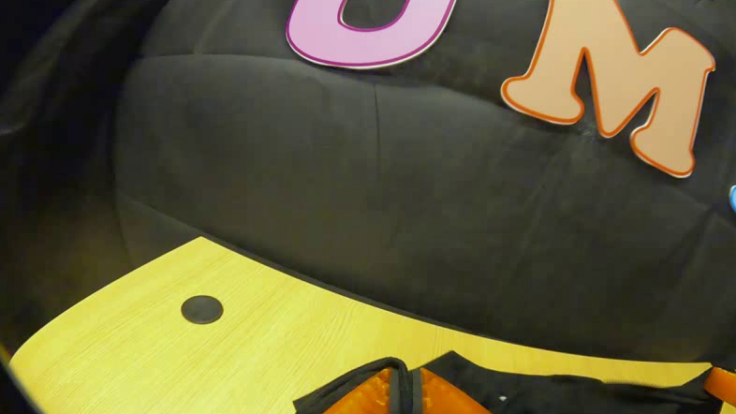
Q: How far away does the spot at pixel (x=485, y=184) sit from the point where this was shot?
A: About 359 mm
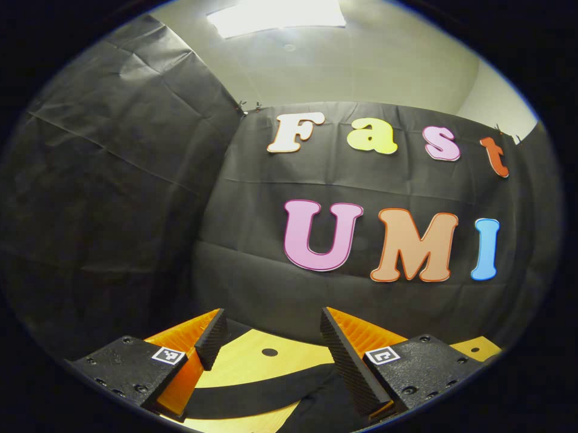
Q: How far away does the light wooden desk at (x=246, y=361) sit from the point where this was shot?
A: About 408 mm
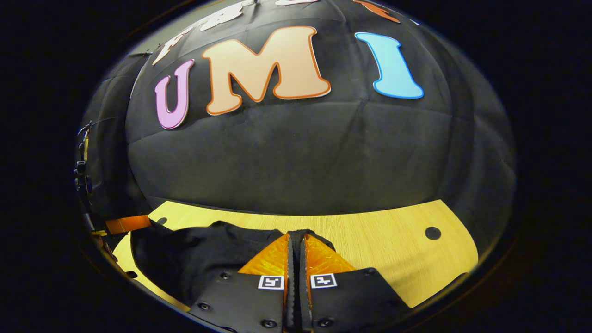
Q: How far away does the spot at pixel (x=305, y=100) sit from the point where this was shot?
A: About 321 mm
